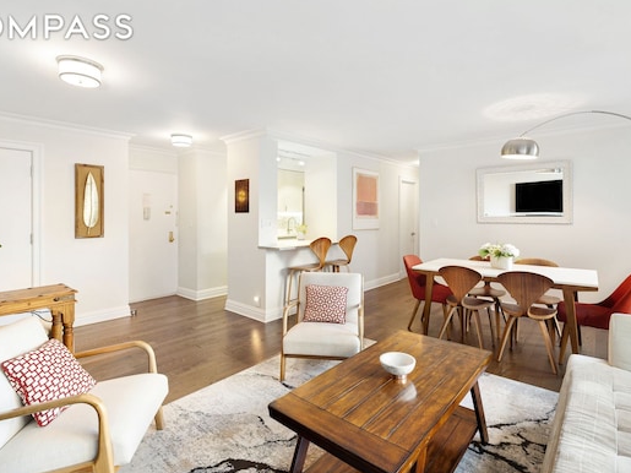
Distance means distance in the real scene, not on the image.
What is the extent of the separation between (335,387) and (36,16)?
2672mm

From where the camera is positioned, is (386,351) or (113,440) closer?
(113,440)

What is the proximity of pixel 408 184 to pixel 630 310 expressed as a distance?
5151mm

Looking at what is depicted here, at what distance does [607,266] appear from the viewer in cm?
424

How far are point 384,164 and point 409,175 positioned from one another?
3.66 ft

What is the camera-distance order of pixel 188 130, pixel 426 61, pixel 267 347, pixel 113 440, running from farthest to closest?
1. pixel 188 130
2. pixel 267 347
3. pixel 426 61
4. pixel 113 440

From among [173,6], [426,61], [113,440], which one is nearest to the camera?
[113,440]

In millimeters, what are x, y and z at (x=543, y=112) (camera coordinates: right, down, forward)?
(2514, -1371, 3714)

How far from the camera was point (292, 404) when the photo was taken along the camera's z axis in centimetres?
159

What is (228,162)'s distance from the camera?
16.4ft

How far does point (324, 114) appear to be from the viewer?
12.6 ft

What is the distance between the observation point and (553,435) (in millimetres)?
1638

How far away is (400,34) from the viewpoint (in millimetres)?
2147

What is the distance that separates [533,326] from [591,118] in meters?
2.57

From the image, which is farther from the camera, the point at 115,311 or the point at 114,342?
the point at 115,311

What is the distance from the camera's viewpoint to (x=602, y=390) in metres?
1.76

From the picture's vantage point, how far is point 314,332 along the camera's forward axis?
2706 millimetres

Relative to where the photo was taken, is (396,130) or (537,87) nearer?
(537,87)

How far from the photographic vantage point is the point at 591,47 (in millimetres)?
2281

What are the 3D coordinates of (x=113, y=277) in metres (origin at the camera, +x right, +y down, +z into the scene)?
(-2.74, 0.56, 4.66)

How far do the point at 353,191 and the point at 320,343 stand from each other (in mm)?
3777

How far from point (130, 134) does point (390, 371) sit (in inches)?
181

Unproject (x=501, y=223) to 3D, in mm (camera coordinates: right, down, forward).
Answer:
(2754, -191, 4987)
